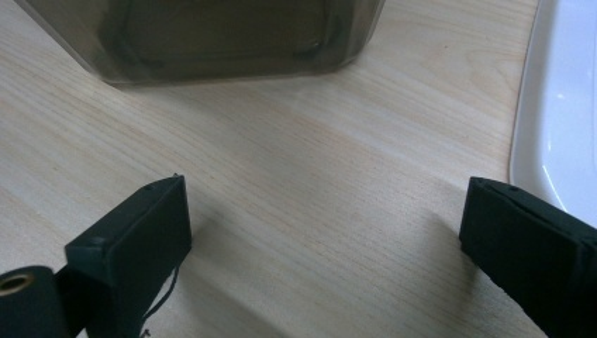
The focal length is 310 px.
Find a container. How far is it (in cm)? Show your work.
Pixel: (140, 41)
Edges: (59, 42), (365, 42)
Span in pixels = 365 - 59 = 306 px
Real span ≈ 11.6 cm
Distance = focal length · real span / span in pixels = 310 · 11.6 / 306 = 11.8 cm
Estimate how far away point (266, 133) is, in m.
0.12
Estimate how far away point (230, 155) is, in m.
0.12
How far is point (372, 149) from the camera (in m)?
0.12
